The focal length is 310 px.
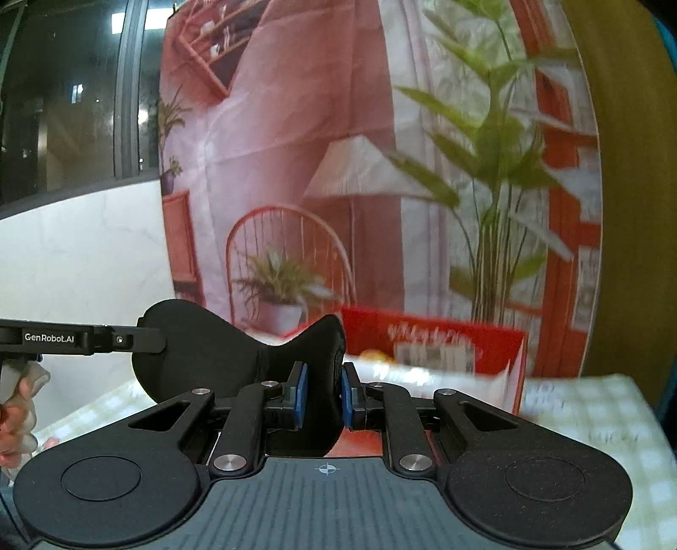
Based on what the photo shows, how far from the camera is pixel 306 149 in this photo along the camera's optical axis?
2.124 ft

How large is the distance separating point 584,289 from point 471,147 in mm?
328

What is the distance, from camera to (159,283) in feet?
3.745

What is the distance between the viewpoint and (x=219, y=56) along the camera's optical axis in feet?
2.275

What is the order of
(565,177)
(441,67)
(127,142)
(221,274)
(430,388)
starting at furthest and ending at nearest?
(127,142) → (221,274) → (441,67) → (565,177) → (430,388)

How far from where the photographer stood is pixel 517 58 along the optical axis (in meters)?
0.360

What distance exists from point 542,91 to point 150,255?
51.92 inches

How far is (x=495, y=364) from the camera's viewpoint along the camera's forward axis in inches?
15.43

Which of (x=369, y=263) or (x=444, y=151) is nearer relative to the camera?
(x=444, y=151)

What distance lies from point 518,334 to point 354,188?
420 mm

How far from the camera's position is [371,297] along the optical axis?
2.205ft

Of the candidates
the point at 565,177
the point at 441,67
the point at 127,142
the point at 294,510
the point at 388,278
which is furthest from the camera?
the point at 127,142

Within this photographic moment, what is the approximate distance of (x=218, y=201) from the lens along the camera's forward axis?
83.6 cm

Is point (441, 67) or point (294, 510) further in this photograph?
point (441, 67)

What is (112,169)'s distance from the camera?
41.94 inches

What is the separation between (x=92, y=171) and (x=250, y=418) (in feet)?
4.796

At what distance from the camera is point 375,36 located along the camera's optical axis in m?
0.481

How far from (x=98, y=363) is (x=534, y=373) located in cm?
141.8

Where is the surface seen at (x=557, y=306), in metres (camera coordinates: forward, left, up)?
(0.460, -0.421, -0.021)

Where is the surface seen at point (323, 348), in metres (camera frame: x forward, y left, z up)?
(0.139, 0.001, -0.024)

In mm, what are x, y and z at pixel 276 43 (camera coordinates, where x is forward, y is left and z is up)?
(593, 121, 624)

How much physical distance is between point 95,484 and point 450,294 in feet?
1.995

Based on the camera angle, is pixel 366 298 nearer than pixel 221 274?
Yes
